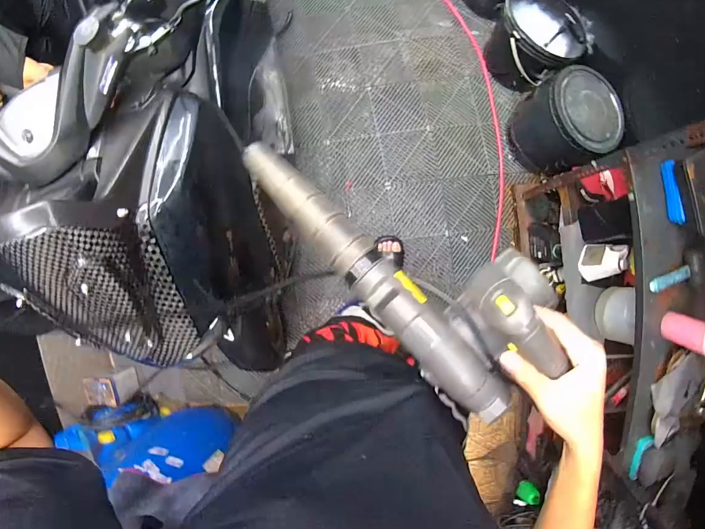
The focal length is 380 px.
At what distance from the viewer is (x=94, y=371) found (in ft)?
4.496

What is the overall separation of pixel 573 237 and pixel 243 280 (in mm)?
859

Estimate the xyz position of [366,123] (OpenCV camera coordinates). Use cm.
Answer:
(6.8, -53.1, 134.1)

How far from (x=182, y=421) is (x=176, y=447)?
23.8 cm

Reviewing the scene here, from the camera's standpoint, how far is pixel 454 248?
133.6 centimetres

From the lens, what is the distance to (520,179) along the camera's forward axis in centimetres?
128.0

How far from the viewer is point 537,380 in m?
0.285

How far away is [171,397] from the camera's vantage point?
147.2cm

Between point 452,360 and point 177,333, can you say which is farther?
point 177,333

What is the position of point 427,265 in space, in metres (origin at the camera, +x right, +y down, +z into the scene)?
(0.278, 0.002, 1.366)

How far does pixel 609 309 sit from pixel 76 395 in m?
2.004

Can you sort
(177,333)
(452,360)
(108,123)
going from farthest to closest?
1. (177,333)
2. (108,123)
3. (452,360)

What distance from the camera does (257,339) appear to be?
0.973 metres

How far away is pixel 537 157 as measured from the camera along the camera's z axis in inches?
45.36

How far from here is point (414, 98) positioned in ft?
4.295

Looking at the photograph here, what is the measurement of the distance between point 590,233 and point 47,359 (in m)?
1.993

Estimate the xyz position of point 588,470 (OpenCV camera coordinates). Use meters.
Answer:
(0.238, 0.187, 0.265)

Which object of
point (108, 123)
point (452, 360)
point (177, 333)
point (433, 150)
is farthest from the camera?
point (433, 150)

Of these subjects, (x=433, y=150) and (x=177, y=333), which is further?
(x=433, y=150)

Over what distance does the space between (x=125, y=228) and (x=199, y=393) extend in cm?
131.0

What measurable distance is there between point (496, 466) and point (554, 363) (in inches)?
54.35

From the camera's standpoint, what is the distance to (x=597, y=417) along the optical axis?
0.268 meters

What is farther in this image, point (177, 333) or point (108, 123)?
point (177, 333)
